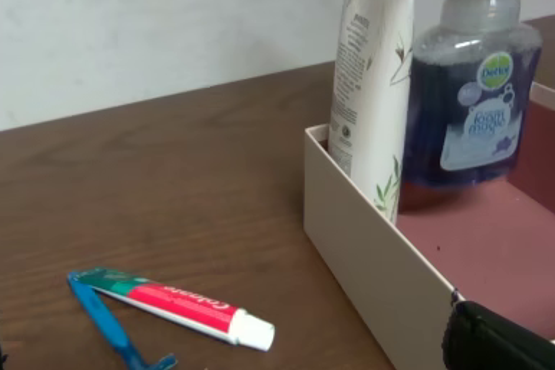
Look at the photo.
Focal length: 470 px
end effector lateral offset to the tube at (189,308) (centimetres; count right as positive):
-1.5
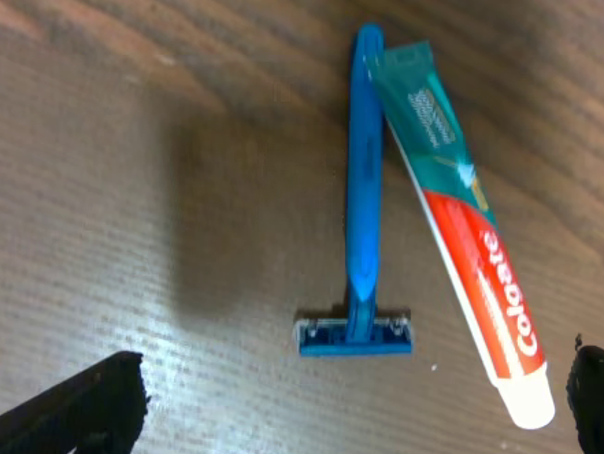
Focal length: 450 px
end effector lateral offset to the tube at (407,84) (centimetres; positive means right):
2.1
